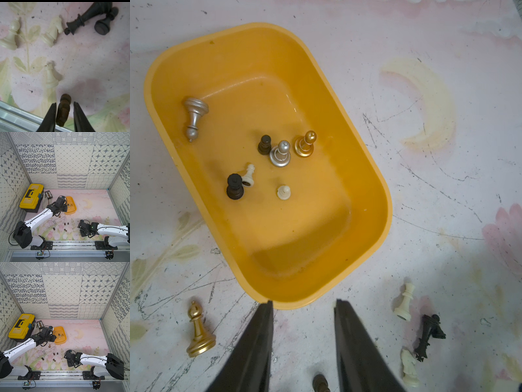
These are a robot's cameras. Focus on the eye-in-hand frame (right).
Needed: the hand-frame displacement taking the fingertips to the gold bishop at (199, 331). [mm] Just the number. Positive means left and up and forward.
Answer:
+97, -113, +65
Along the gripper's axis, how far is the orange-yellow storage box at (300, 230) ahead of the jaws? [mm] Just the number.
Answer:
147
Tell me the sideways offset of the orange-yellow storage box at (300, 230) relative to the end effector. [mm] Just the number. Use signs: + is left.
Answer:
+4
